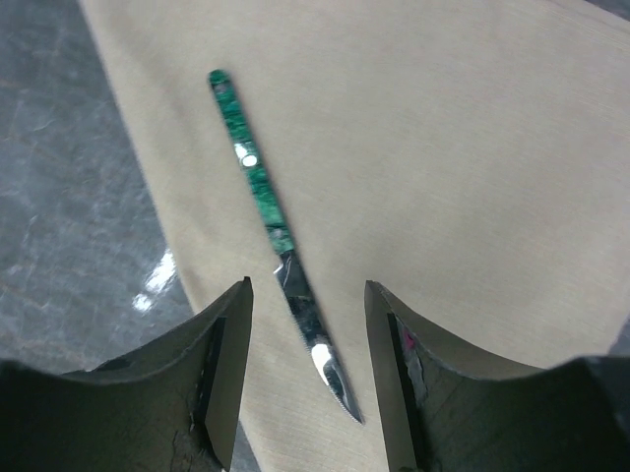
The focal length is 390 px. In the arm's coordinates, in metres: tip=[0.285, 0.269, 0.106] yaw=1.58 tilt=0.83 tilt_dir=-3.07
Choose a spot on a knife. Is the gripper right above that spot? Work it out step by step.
Knife: at (289, 272)
Spot straight below the gripper: (319, 265)
Offset right in the image ≈ -0.018 m
Offset up in the image ≈ -0.005 m
Image right, in the arm's axes = (cos(yaw), sin(yaw)) = (cos(1.58), sin(1.58)) = (-0.009, 1.000)
Image up, in the arm's axes = (-sin(yaw), cos(yaw)) = (-1.000, -0.009)
Move = offset right × image right + offset up × image up = -0.018 × (-0.009, 1.000) + (-0.005) × (-1.000, -0.009) = (0.005, -0.018) m
New position = tip + move = (0.285, 0.269) + (0.005, -0.018) = (0.290, 0.251) m
Distance to move = √(0.005² + (-0.018)²) = 0.019 m
Lined up (within 0.02 m)? 0.019 < 0.02, so yes
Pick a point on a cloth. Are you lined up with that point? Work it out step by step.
Cloth: at (445, 140)
Spot straight below the gripper: (319, 265)
Offset right in the image ≈ 0.076 m
Offset up in the image ≈ 0.075 m
Image right, in the arm's axes = (cos(yaw), sin(yaw)) = (cos(1.58), sin(1.58)) = (-0.009, 1.000)
Image up, in the arm's axes = (-sin(yaw), cos(yaw)) = (-1.000, -0.009)
Move = offset right × image right + offset up × image up = 0.076 × (-0.009, 1.000) + 0.075 × (-1.000, -0.009) = (-0.076, 0.075) m
New position = tip + move = (0.285, 0.269) + (-0.076, 0.075) = (0.209, 0.344) m
Distance to move = √((-0.076)² + 0.075²) = 0.107 m
Lined up (within 0.02 m)? 0.107 ≥ 0.02, so no
